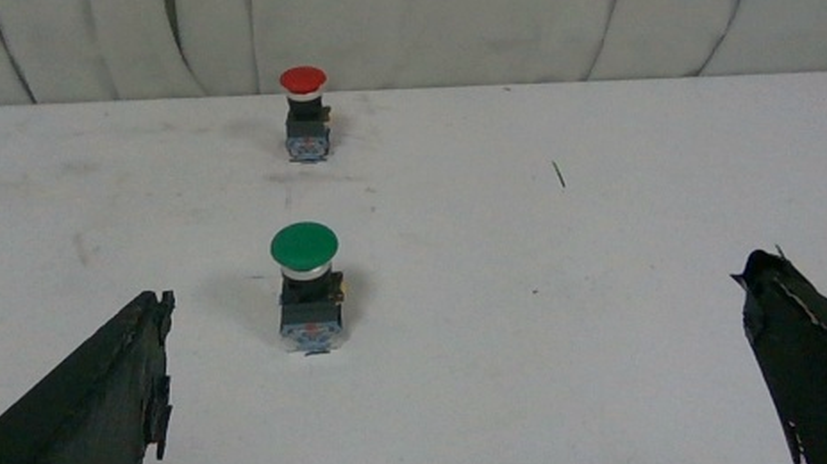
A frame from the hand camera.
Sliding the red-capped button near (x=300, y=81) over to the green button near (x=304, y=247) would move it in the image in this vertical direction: down.
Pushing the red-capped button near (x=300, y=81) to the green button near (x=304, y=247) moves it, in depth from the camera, closer
